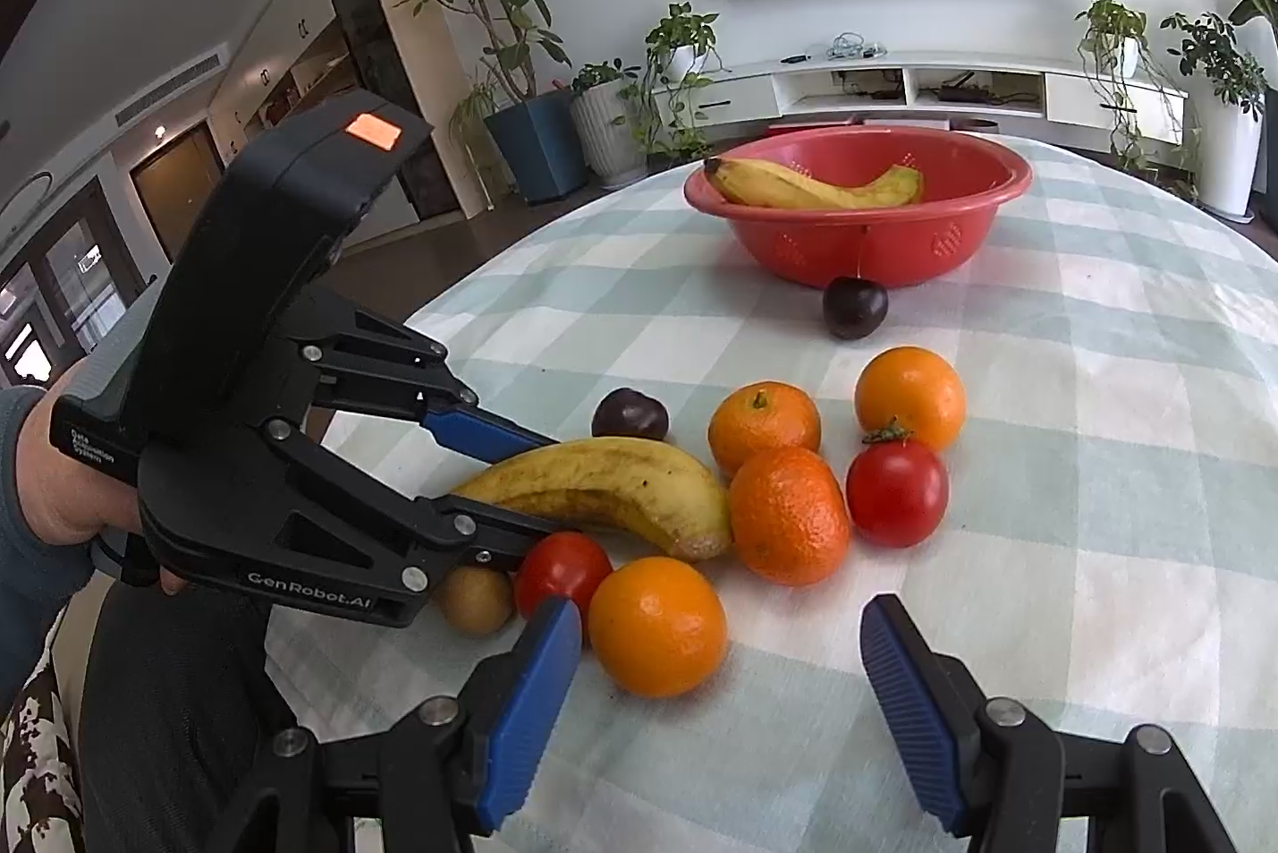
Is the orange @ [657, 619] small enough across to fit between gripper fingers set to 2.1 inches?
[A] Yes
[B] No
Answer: [A]
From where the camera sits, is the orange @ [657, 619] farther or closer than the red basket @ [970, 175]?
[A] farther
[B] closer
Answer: [B]
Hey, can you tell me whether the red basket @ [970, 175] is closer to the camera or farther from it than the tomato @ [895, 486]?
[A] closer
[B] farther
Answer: [B]
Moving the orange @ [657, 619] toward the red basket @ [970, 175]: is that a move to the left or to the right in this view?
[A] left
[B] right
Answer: [B]
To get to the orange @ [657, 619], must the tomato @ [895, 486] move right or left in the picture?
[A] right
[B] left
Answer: [B]
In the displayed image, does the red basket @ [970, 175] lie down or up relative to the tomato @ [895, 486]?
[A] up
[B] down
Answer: [A]
